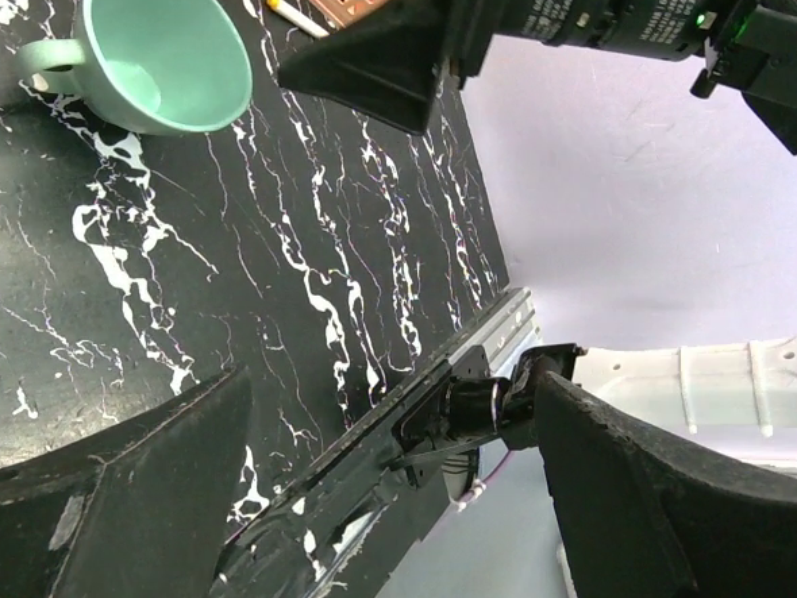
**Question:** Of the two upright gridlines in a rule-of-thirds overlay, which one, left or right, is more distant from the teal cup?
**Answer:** right

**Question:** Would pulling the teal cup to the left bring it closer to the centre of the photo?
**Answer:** no

